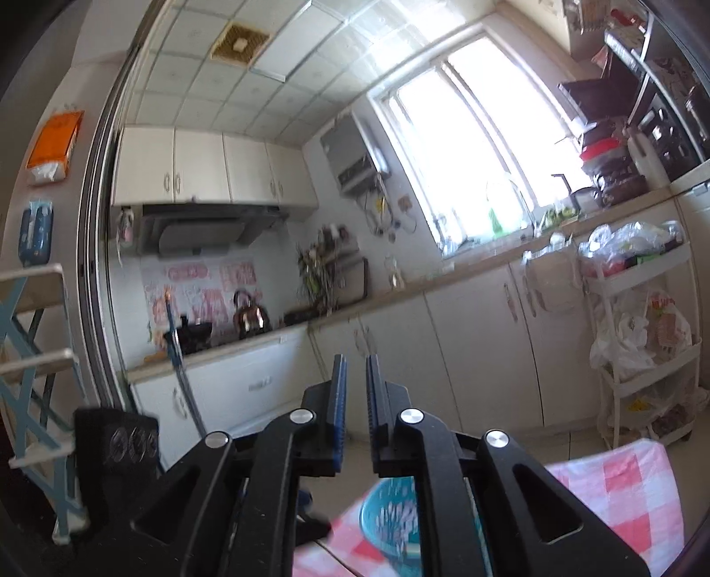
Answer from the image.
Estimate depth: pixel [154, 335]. about 4.5 ft
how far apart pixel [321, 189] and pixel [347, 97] about 2.7 ft
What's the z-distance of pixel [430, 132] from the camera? about 5.2 ft
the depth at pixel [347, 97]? about 5.7 ft
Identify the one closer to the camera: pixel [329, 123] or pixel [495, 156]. pixel [495, 156]
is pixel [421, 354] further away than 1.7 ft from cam yes
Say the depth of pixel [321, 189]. about 6.9 ft
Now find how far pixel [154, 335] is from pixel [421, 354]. about 5.1 ft
